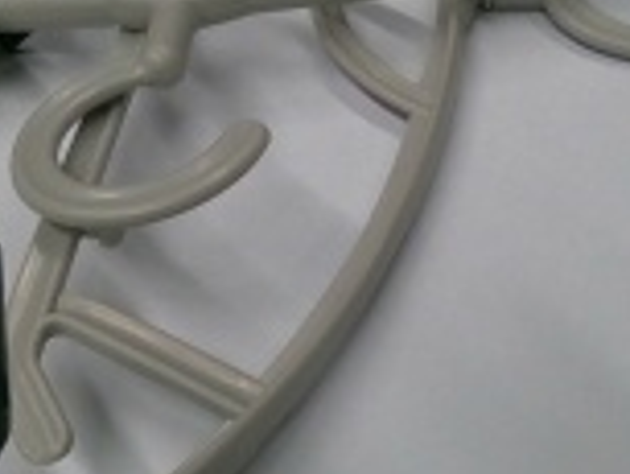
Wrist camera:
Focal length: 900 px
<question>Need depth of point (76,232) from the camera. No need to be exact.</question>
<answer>0.20 metres</answer>
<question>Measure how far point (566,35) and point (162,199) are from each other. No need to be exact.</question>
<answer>0.14 metres</answer>
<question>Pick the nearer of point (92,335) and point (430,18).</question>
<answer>Point (92,335)</answer>
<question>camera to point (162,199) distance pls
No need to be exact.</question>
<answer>0.19 metres</answer>
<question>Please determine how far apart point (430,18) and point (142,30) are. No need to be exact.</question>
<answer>0.09 metres</answer>
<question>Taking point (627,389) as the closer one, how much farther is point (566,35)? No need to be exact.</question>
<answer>0.08 metres</answer>
